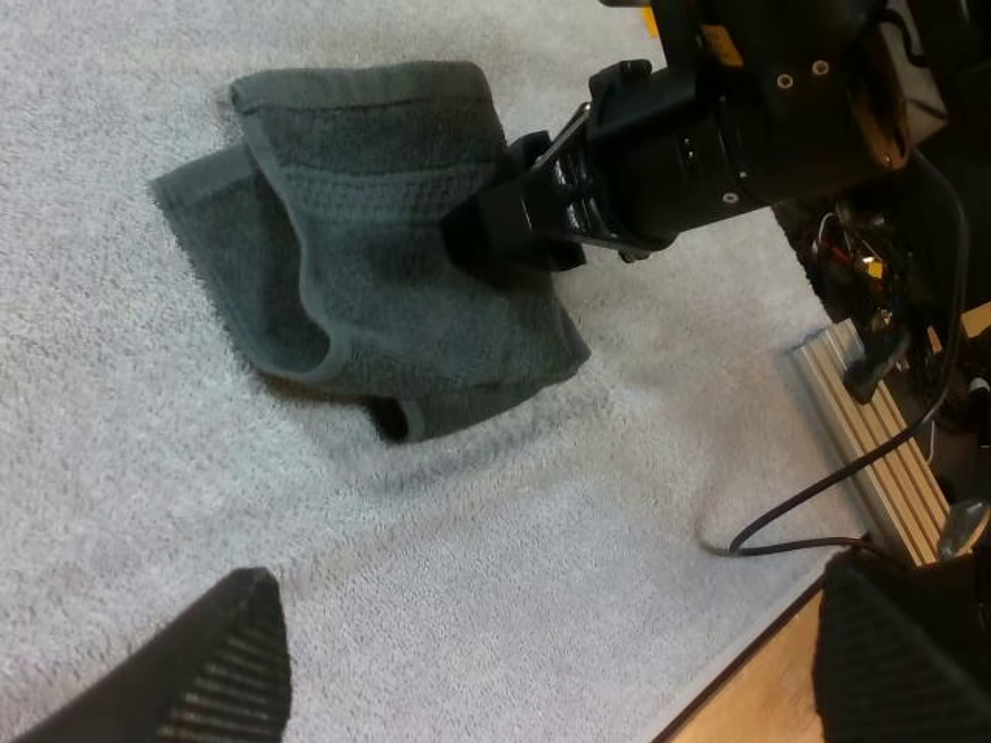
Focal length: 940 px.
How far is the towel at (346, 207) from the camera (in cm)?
38.6
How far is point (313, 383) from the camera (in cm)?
36.6
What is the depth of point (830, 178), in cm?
30.9
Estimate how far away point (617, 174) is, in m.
0.342
